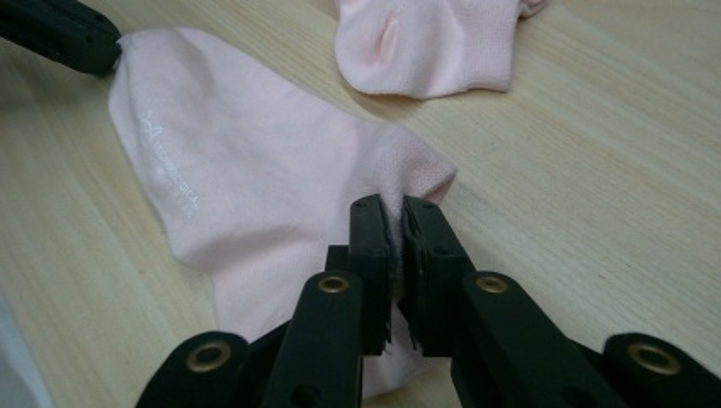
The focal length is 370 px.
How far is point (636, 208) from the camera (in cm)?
11.8
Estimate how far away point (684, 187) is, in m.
0.119
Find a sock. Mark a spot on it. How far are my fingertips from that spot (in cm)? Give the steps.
Where the fingertips would meet: pixel (388, 232), depth ≈ 11.2 cm
Sock: pixel (424, 48), depth ≈ 13.8 cm
Forward = object depth - fingertip depth = 13.8 - 11.2 = 2.6 cm
Right of the fingertips ≈ 1.5 cm
Down from the fingertips ≈ -6.7 cm
Total distance = √(forward² + right² + down²) = √(2.6² + 1.5² + (-6.7)²) = 7.3 cm
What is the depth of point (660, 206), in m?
0.117
